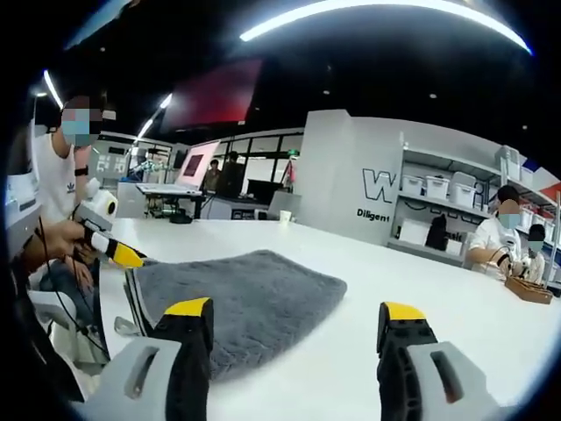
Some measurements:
Input: Between point (x=385, y=145) and the towel at pixel (x=250, y=298), what's closest to the camera? Answer in a sentence.
Output: The towel at pixel (x=250, y=298) sits closer.
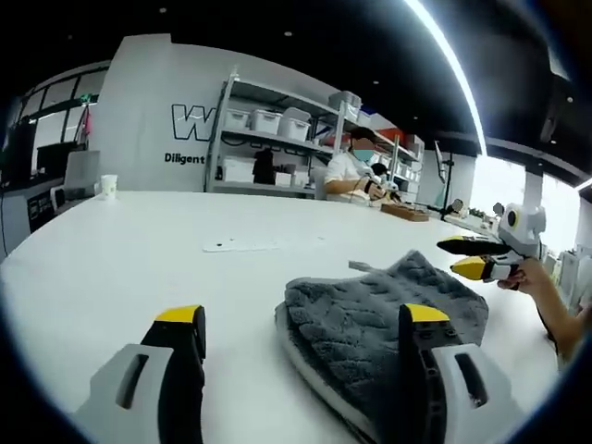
Input: Between the grey towel at pixel (x=384, y=320) and the wall at pixel (x=148, y=120), what's closest to the camera? Answer in a sentence.
Output: The grey towel sits closer.
